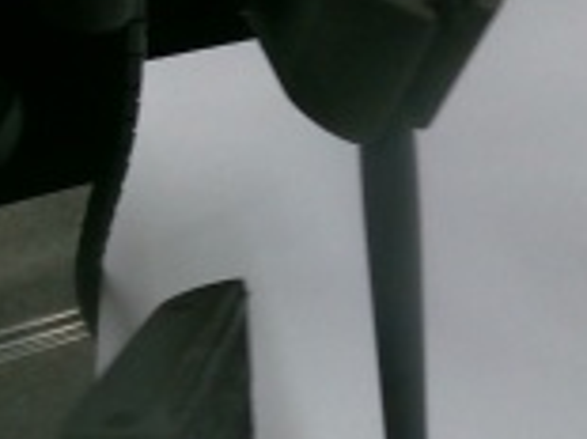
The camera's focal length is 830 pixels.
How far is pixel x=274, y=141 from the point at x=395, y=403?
about 30.7 cm

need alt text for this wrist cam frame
A blurry close-up of dark gripper parts and a dark strip against a pale surface.

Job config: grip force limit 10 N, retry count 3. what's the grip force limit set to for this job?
The grip force limit is 10 N.

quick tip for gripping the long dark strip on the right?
Grip across its narrow width.

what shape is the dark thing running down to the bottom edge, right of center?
It's a long, narrow, nearly straight strip.

